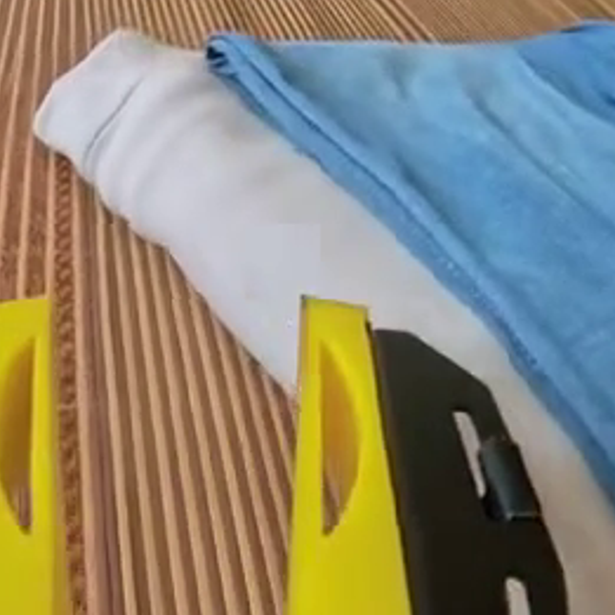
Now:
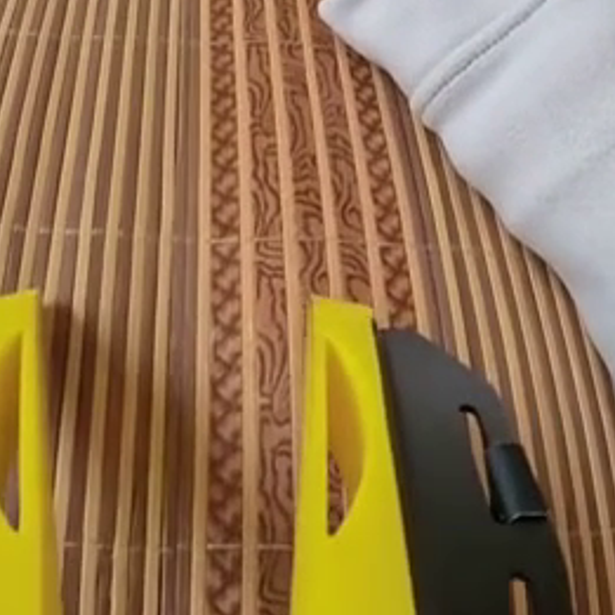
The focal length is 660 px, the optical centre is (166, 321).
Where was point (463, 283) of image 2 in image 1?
[101, 274]
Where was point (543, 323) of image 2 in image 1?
[160, 290]
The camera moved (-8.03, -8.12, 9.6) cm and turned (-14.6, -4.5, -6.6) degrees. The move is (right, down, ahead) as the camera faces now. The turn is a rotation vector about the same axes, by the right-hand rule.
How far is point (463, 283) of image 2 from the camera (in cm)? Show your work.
Same point in image 1: (101, 274)
Lens distortion: too large to triangulate
Depth by eye ≈ 16.9 cm
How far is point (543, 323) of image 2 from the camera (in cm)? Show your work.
Same point in image 1: (160, 290)
Lens distortion: too large to triangulate
Depth by eye ≈ 16.6 cm
